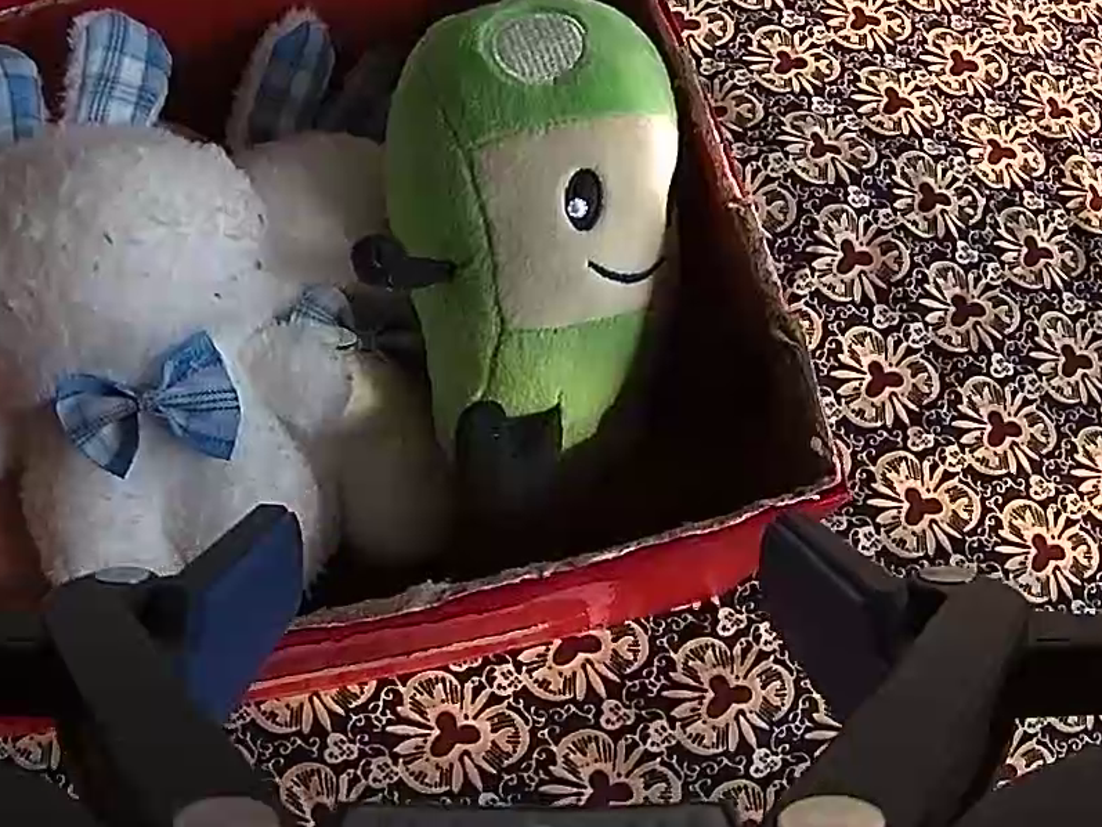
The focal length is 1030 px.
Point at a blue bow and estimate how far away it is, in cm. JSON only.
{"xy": [195, 398], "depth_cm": 21.6}
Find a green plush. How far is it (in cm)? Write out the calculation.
Pixel: (534, 111)
Endpoints: (389, 220), (665, 233)
Size in the image = √((665 − 389)² + (233 − 220)²) = 276 px
Actual size ≈ 6.8 cm
Depth = focal length × actual size / size in the image = 1030 × 6.8 / 276 = 25.4 cm
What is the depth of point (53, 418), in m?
0.21
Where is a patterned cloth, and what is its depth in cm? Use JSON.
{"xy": [1087, 311], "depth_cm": 39.5}
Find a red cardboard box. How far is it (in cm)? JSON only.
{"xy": [733, 448], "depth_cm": 25.2}
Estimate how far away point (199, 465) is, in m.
0.22
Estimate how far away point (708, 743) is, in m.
0.31
